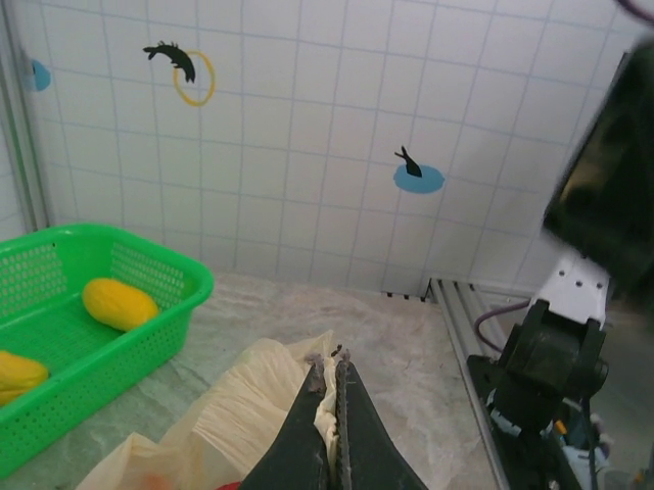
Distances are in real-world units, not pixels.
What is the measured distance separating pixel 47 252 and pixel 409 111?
0.553 m

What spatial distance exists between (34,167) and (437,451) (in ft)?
2.490

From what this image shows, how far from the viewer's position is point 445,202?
2.257 ft

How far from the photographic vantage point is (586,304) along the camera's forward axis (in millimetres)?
385

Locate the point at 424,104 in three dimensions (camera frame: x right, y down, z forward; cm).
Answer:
(15.4, -22.2, 62.2)

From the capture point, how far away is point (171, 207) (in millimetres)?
719

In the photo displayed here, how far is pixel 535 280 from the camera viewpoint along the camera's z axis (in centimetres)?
74.4

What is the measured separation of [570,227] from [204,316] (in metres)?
0.510

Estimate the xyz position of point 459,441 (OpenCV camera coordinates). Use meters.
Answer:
(0.144, 0.210, 0.429)

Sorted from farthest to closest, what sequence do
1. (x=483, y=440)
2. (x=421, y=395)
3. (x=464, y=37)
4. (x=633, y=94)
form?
(x=464, y=37), (x=421, y=395), (x=483, y=440), (x=633, y=94)

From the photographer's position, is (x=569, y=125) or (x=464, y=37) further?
(x=569, y=125)

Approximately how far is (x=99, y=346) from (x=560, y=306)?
51.5cm

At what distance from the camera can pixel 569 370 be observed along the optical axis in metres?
0.367

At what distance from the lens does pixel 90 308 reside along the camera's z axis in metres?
0.497

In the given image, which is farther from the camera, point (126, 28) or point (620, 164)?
point (126, 28)

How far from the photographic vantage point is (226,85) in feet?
2.050

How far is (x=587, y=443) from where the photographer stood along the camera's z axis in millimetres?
449
